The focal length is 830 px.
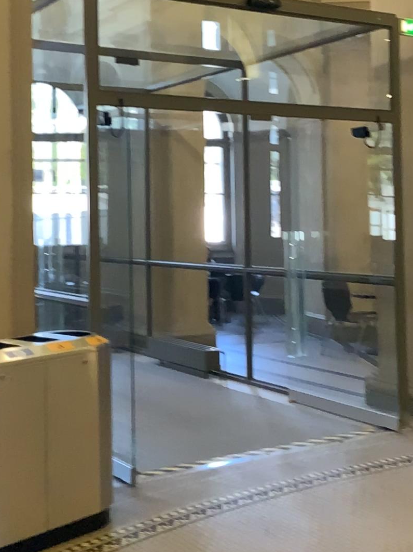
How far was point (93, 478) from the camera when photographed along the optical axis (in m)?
4.68

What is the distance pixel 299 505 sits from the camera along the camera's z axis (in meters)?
4.94

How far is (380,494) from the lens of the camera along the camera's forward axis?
5.19m

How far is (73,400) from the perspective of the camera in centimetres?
447
